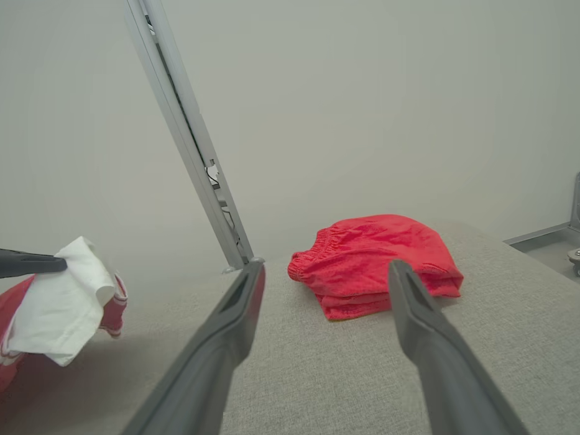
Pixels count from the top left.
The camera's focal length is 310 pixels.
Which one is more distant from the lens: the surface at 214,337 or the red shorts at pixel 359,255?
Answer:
the red shorts at pixel 359,255
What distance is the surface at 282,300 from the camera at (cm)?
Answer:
36.8 cm
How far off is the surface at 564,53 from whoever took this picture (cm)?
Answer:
66.1 cm
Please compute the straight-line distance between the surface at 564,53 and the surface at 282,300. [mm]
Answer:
890 mm
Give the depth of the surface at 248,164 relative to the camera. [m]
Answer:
0.727 m
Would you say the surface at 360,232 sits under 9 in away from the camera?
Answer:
no
